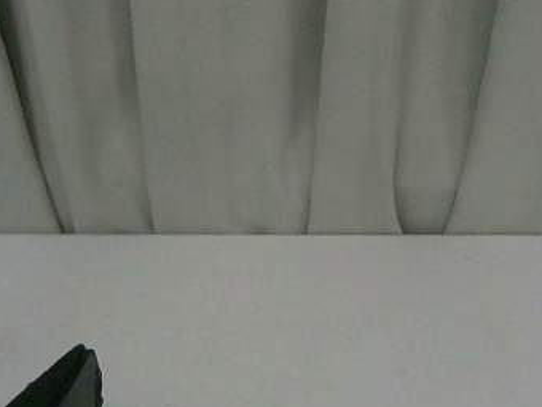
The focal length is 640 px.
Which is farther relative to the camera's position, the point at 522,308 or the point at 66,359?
the point at 522,308

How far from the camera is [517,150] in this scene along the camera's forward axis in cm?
52.7

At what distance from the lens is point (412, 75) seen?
19.62 inches

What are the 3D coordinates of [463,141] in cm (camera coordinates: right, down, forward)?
(16.4, -5.3, 53.9)

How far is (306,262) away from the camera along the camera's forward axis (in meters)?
0.568

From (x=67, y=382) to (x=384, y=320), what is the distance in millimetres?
433

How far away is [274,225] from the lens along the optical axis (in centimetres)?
59.7

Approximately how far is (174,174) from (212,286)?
0.103 meters

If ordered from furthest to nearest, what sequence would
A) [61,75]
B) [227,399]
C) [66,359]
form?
[61,75]
[227,399]
[66,359]

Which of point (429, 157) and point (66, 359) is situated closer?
point (66, 359)

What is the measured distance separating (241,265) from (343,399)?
17.2 cm

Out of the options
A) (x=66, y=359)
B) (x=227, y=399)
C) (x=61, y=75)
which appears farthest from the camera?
(x=61, y=75)

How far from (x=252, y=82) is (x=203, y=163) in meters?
0.089

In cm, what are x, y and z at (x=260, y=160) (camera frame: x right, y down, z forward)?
(-0.9, -3.7, 54.8)

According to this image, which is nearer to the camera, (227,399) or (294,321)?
(227,399)

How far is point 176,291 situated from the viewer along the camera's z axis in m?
0.534

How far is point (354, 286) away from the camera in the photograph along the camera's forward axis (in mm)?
538

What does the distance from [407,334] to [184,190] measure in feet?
0.753

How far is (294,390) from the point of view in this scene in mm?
439

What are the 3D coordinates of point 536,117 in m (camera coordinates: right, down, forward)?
(0.212, -0.069, 0.504)

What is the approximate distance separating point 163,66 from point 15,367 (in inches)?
9.82

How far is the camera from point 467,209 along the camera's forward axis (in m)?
0.576

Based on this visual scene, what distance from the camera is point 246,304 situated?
0.519m
